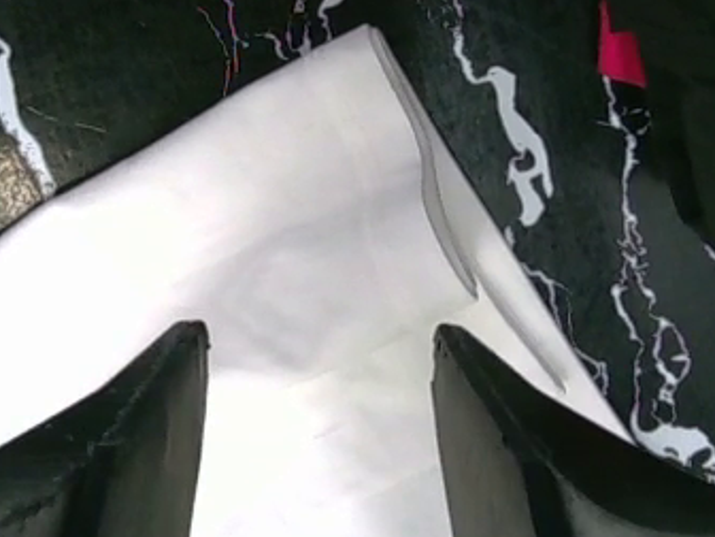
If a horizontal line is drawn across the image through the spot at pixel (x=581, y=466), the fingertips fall above it.
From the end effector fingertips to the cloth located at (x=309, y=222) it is 11.3 centimeters.
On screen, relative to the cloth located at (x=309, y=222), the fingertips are lower.
